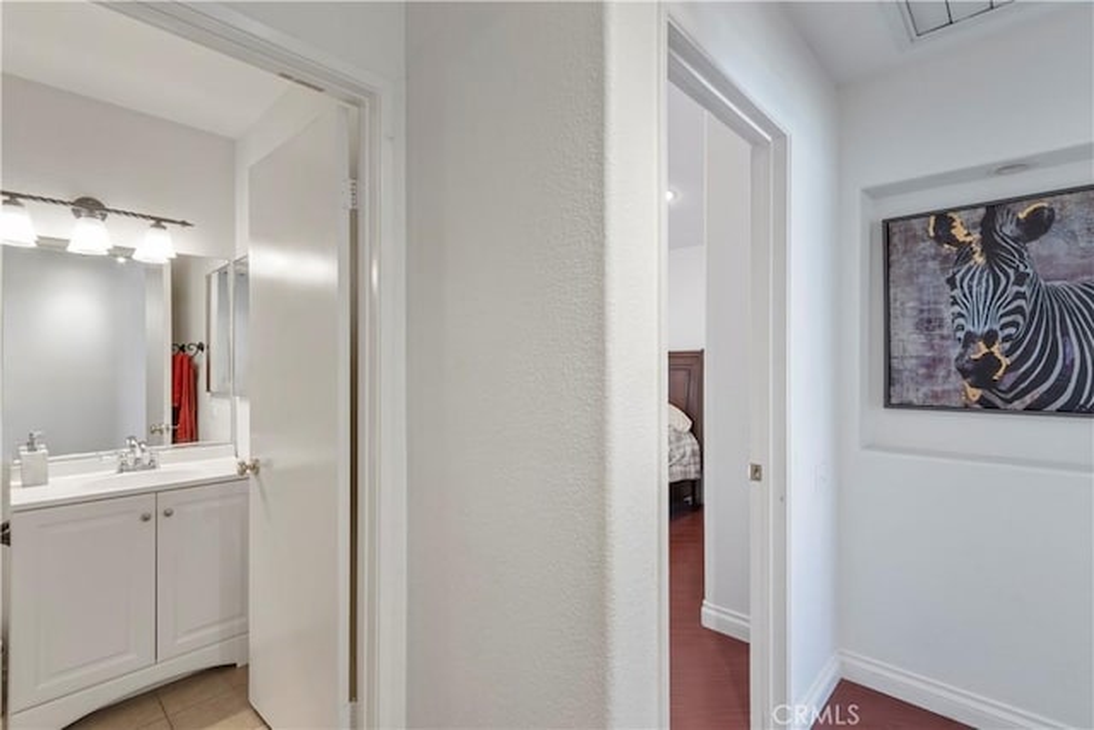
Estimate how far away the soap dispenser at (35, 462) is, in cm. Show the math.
Edges: (32, 431), (35, 486)
Real size ~ 22.4 cm
Size in pixels = sqrt((35 - 32)**2 + (486 - 431)**2) = 55 px
Focal length ~ 500 px
Distance = focal length * real size / size in pixels = 500 * 22.4 / 55 = 203.6 cm
